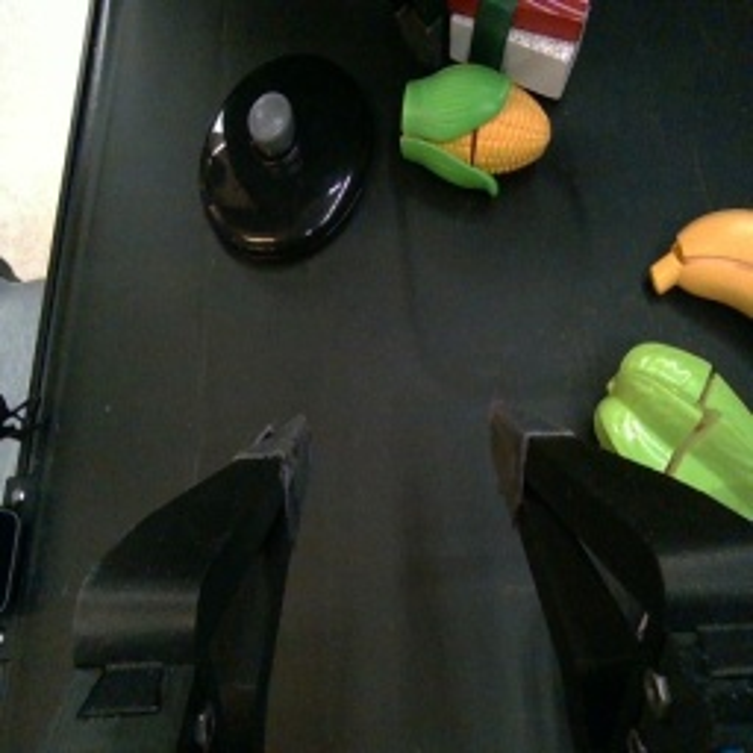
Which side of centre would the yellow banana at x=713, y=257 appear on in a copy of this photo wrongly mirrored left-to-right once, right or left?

left

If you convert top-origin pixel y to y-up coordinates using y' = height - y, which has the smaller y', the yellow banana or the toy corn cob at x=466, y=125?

the yellow banana

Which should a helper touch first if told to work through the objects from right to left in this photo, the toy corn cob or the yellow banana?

the yellow banana

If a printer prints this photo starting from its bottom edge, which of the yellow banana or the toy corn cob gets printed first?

the yellow banana

